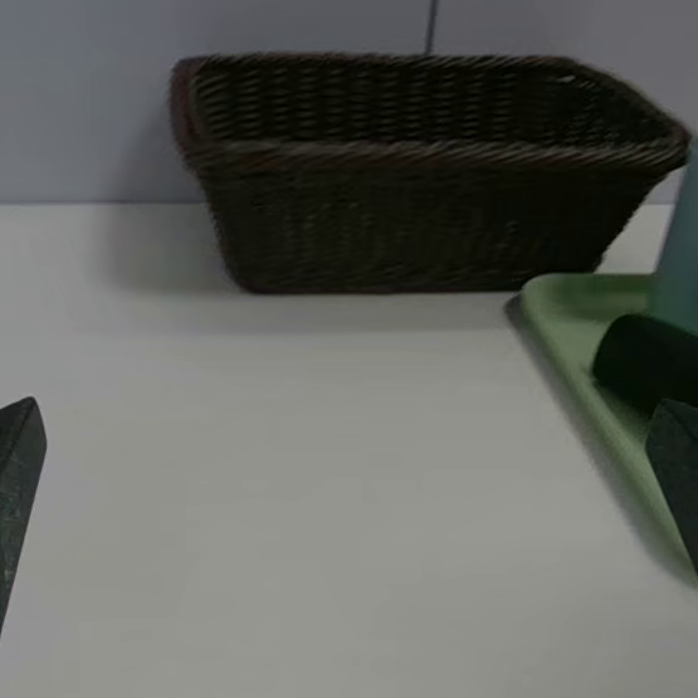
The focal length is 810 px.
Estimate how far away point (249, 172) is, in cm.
42.1
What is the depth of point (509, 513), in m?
0.346
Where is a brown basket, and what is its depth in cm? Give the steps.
Location: (411, 174)
Endpoints: (194, 173), (667, 173)
Apparent size = 667 − 194 = 473 px
Actual size ≈ 25.6 cm
Depth = focal length × actual size ÷ apparent size = 810 × 25.6 ÷ 473 = 43.8 cm
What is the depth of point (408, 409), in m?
0.407
